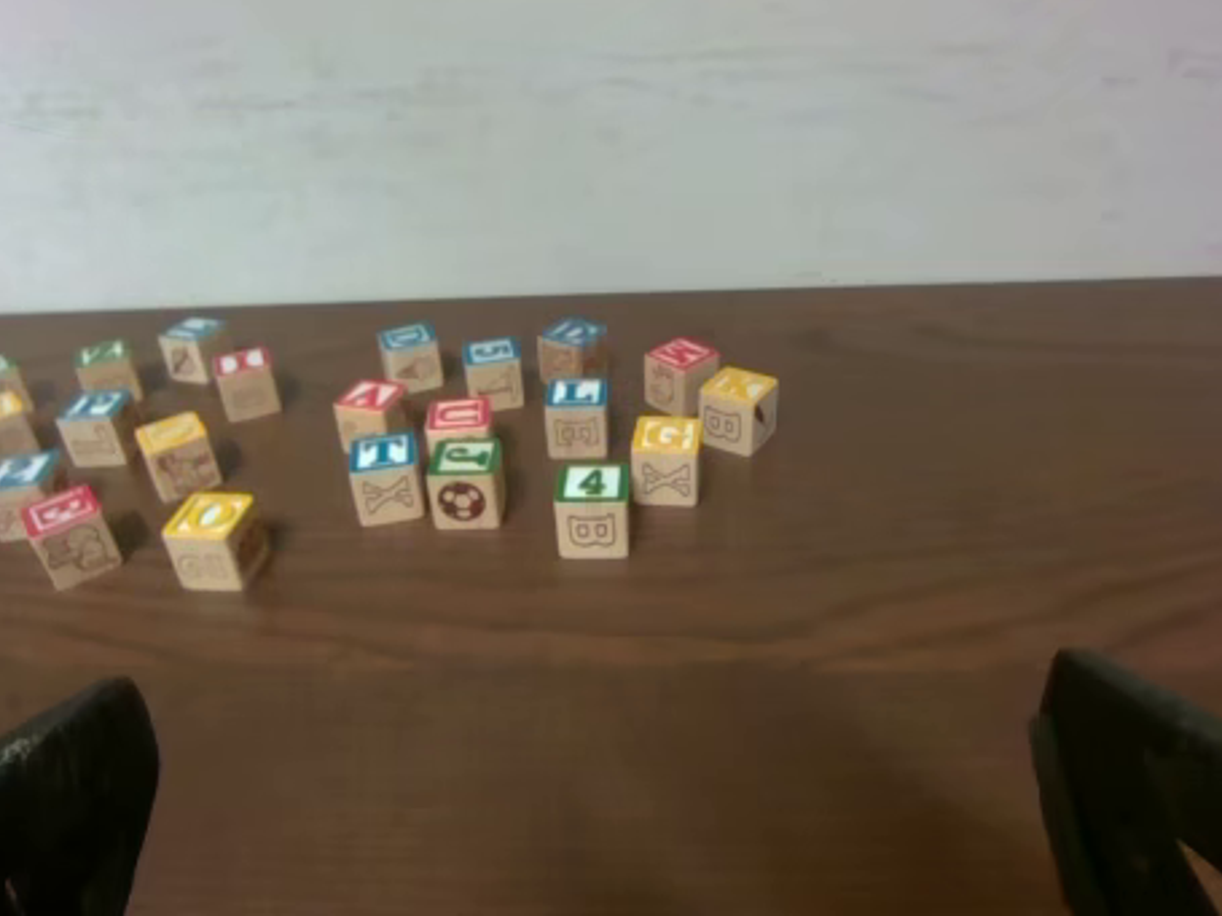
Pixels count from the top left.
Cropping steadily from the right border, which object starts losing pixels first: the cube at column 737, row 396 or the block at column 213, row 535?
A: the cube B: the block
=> A: the cube
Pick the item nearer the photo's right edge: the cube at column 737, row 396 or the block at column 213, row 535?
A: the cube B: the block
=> A: the cube
